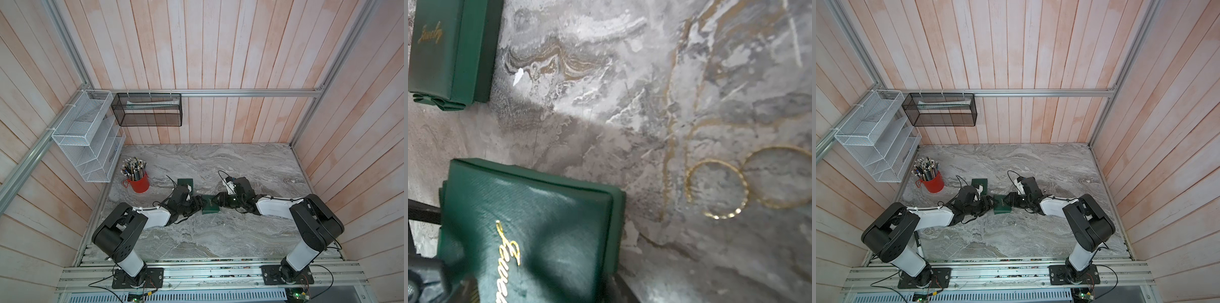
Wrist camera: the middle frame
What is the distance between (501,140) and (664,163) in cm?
11.5

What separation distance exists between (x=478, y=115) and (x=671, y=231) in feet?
0.524

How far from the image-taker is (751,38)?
107 mm

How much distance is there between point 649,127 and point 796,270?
0.215 feet

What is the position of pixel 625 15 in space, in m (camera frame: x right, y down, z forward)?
(0.006, -0.064, 0.130)

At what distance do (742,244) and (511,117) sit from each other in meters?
0.141

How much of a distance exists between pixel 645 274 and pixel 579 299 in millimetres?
38

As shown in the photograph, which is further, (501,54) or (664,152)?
(501,54)

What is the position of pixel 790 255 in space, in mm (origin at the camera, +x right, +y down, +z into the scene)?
(56, 31, 101)

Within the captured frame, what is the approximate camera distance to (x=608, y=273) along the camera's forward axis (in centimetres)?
9.6

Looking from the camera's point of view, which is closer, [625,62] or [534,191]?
[534,191]

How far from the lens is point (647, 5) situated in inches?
4.91

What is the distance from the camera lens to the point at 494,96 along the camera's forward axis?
0.178 metres

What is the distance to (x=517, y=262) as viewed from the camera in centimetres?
10.0

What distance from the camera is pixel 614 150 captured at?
0.131 metres

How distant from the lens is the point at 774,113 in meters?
0.104

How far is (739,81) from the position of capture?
108mm

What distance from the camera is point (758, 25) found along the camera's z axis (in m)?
0.106

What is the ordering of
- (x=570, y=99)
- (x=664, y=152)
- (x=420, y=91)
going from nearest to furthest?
(x=664, y=152) → (x=570, y=99) → (x=420, y=91)

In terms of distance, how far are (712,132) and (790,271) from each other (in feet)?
0.159

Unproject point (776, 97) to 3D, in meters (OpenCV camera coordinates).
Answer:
(0.054, -0.018, 0.104)

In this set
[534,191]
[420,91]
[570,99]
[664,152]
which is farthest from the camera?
[420,91]
